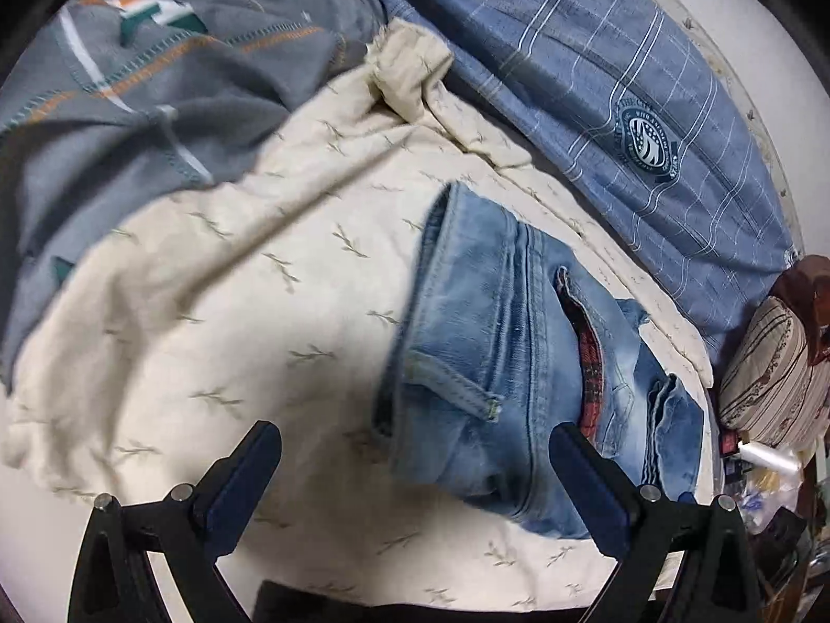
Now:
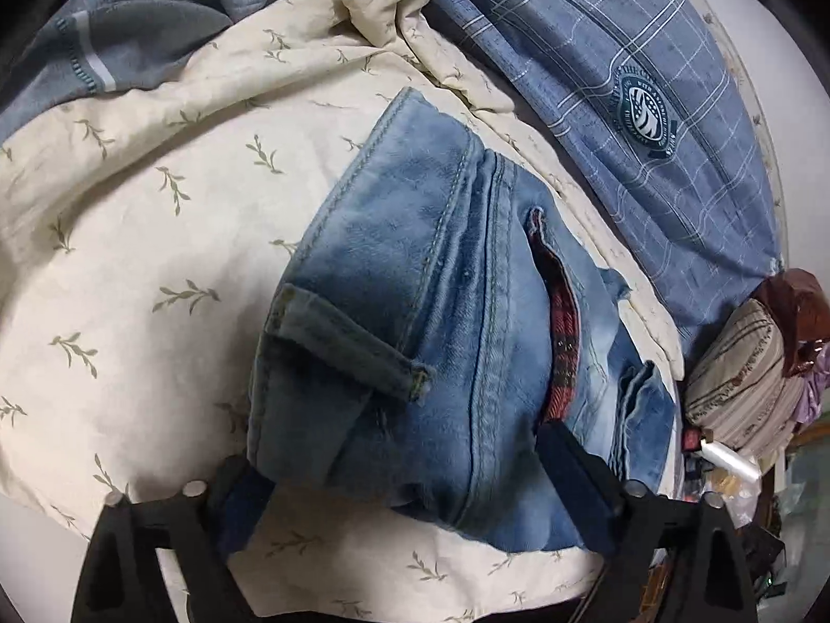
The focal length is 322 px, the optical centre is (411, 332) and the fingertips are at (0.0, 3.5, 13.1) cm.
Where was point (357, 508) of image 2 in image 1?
[447, 507]
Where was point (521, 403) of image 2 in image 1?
[563, 417]
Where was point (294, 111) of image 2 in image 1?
[361, 198]
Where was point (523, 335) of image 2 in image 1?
[559, 367]
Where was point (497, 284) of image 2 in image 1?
[538, 333]
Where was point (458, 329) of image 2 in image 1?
[515, 368]
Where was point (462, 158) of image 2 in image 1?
[503, 238]
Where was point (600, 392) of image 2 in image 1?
[628, 405]
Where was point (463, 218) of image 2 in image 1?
[510, 287]
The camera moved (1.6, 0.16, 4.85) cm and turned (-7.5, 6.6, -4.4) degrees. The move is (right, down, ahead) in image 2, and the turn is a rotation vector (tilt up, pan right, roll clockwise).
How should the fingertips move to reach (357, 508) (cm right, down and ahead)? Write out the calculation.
Match in image 1: (447, 507)
Lens distortion: large, but it mostly cancels out here
With the camera's turn undone = (447, 507) rotated by (7.5, -6.6, 4.4) degrees = (398, 456)
Disparity in y = 456 - 508 = -52 px
Pixels from centre = 456 - 332 = 124 px
Depth = (focal length · move down - pixels from centre · move ahead) / disparity = (322 · 0.16 - 124 · 4.85) / (-52) = (51.52 - 601.4) / (-52) = -549.88 / (-52) = 10.6 cm
Right of the camera ≈ -2.0 cm
Down from the camera ≈ 6.6 cm
From the fingertips = (right, down, depth) - fingertips = (-2.0, 6.6, 10.6) - (0.0, 3.5, 13.1) = (-2.0, 3.1, -2.5) cm
Is that point where the fingertips would close? no
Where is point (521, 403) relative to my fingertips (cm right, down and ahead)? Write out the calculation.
Match in image 1: (563, 417)
Lens distortion: too large to triangulate
Depth ≈ 11.8 cm
Right of the camera ≈ 4.3 cm
Down from the camera ≈ 2.8 cm
From the fingertips = (right, down, depth) - fingertips = (4.3, 2.8, 11.8) - (0.0, 3.5, 13.1) = (4.3, -0.7, -1.3) cm
Is that point where the fingertips would close? maybe
